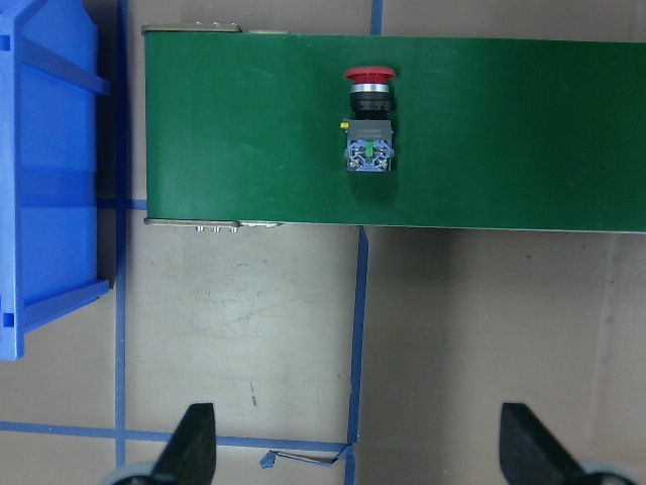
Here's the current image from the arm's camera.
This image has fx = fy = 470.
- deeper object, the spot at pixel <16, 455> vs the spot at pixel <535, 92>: the spot at pixel <16, 455>
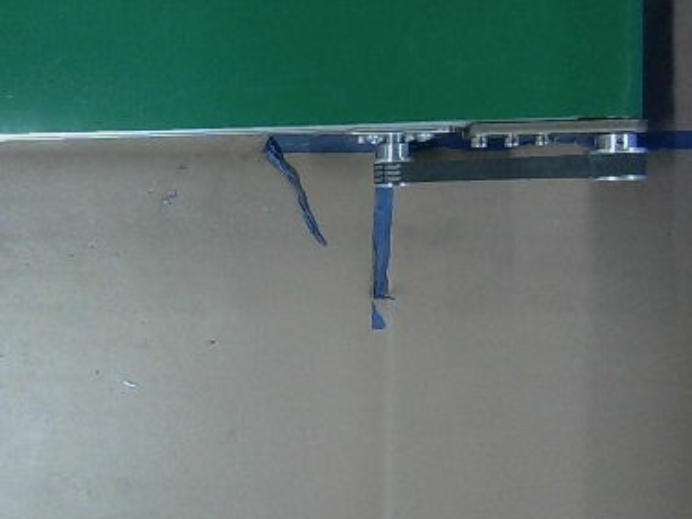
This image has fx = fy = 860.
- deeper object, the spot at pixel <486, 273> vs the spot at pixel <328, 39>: the spot at pixel <486, 273>
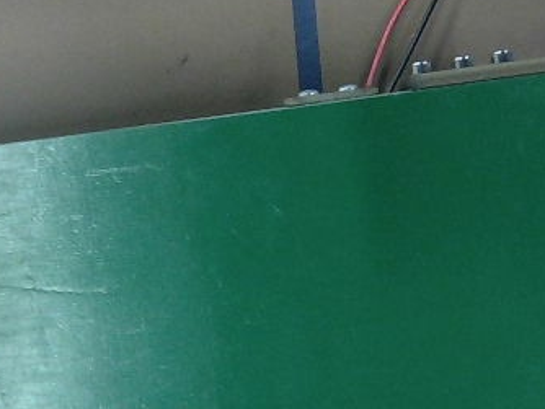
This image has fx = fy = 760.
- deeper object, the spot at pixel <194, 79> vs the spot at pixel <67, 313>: the spot at pixel <194, 79>
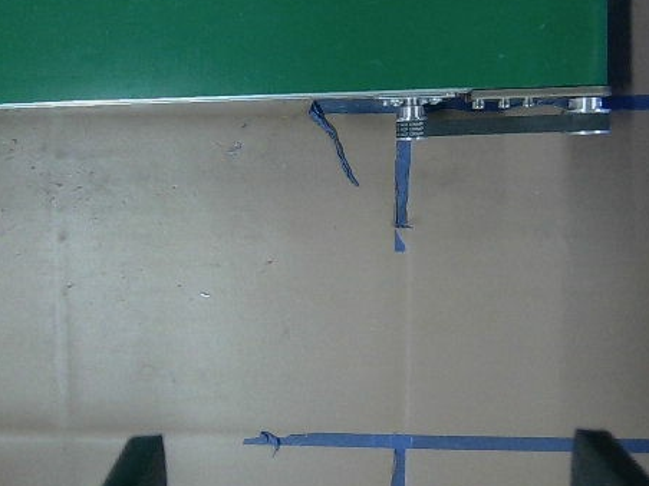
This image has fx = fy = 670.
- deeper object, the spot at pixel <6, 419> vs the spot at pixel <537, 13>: the spot at pixel <6, 419>
